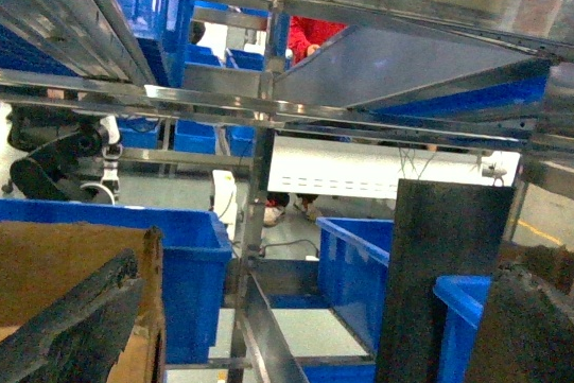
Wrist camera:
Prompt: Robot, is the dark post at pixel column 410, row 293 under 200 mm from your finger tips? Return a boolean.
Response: false

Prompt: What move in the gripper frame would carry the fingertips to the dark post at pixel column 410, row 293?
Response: right 134 mm, down 284 mm, forward 261 mm

